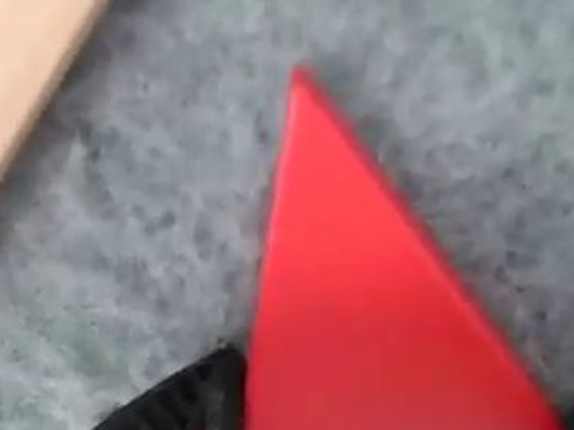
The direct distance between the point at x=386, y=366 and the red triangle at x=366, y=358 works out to 3 millimeters.
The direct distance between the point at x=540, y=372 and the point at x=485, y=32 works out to 53 millimeters.
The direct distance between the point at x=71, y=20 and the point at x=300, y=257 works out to 42 millimeters.
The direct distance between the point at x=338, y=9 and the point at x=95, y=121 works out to 35 millimeters.
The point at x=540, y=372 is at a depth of 113 millimeters.
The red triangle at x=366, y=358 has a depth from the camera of 110 millimeters.
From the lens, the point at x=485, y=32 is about 93 millimeters away.
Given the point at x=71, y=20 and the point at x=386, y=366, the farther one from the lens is the point at x=386, y=366.
